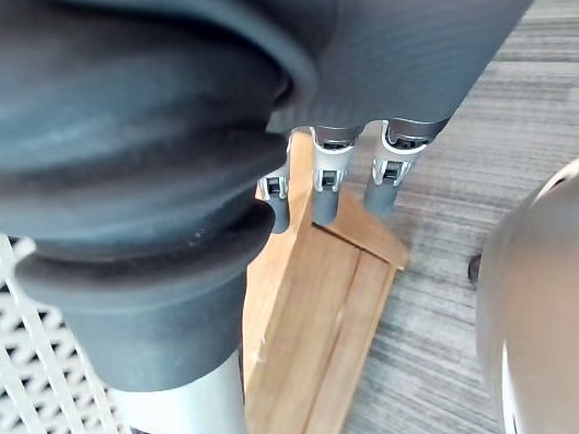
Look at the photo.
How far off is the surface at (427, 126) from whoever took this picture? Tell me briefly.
The camera is 11.0 centimetres from the surface at (427, 126).
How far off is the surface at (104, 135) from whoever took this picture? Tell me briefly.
The camera is 4.4 centimetres from the surface at (104, 135).
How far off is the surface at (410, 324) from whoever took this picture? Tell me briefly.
The camera is 56.0 centimetres from the surface at (410, 324).
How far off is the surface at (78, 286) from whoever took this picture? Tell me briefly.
The camera is 5.2 centimetres from the surface at (78, 286).
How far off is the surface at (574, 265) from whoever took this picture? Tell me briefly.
The camera is 11.7 centimetres from the surface at (574, 265).
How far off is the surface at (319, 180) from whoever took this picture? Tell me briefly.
The camera is 16.8 centimetres from the surface at (319, 180).
